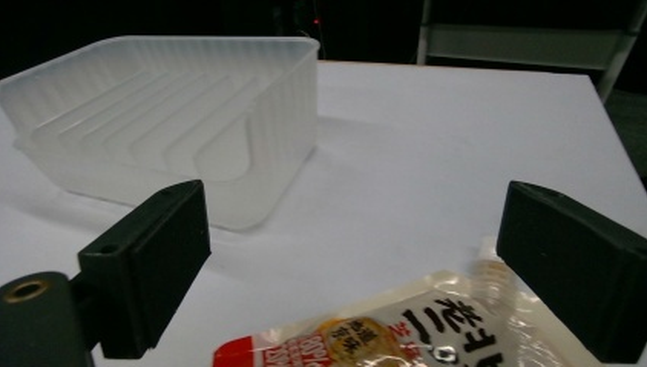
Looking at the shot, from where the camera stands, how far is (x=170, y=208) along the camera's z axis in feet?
0.25

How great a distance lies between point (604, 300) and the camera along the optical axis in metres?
0.07

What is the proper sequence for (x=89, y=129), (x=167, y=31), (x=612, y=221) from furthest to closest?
(x=167, y=31) → (x=89, y=129) → (x=612, y=221)

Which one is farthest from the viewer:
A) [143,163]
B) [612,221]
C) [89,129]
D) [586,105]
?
[586,105]

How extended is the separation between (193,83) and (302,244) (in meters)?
0.19

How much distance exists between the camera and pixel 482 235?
0.22 meters

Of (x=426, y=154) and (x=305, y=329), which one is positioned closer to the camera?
(x=305, y=329)

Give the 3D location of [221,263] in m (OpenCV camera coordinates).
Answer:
(-0.067, 0.052, 0.218)

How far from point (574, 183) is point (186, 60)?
34.5cm

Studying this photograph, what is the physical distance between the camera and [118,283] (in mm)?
60

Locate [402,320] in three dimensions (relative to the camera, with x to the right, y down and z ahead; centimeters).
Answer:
(3.8, 6.5, 15.8)

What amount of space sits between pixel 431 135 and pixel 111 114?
0.898ft

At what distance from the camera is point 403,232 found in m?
0.22

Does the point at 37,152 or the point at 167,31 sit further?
the point at 167,31

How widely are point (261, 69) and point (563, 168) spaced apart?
0.26 meters

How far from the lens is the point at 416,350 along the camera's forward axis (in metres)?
0.14

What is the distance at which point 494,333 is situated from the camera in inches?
6.06

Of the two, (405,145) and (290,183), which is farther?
(405,145)

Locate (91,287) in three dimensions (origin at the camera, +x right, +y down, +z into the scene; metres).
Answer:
(-0.042, 0.019, 0.060)

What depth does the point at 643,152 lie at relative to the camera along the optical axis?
1393mm

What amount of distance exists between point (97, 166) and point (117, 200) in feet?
0.13

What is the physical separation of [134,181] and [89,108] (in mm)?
106

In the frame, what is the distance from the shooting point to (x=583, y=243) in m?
0.07
